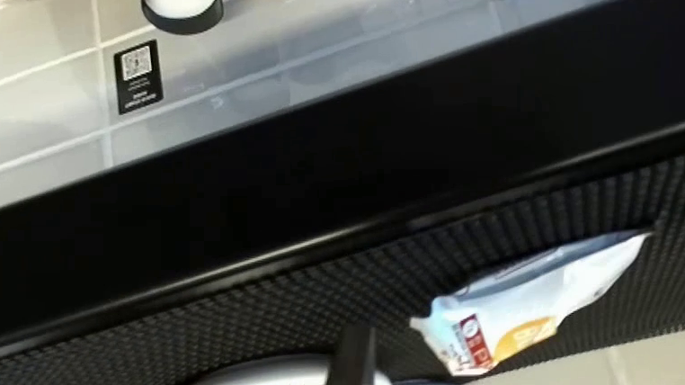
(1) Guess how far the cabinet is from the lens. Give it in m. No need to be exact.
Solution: Estimated at 0.20 m.
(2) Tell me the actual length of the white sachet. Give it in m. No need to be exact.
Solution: around 0.08 m
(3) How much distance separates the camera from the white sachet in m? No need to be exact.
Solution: Around 0.23 m.
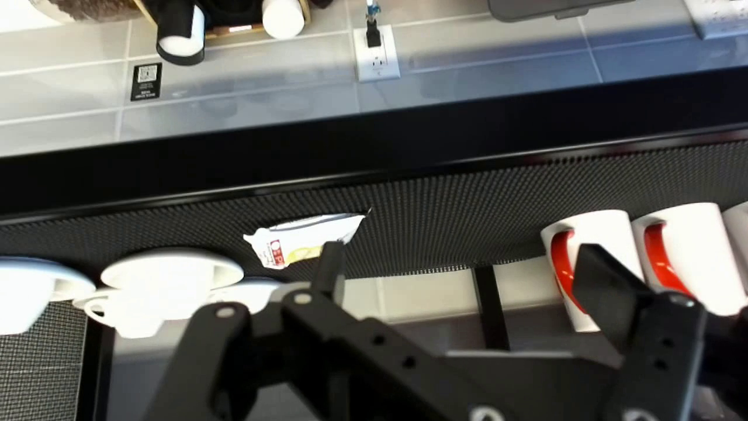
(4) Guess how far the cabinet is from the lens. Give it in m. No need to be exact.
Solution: Estimated at 0.37 m.
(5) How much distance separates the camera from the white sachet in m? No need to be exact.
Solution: Around 0.33 m.
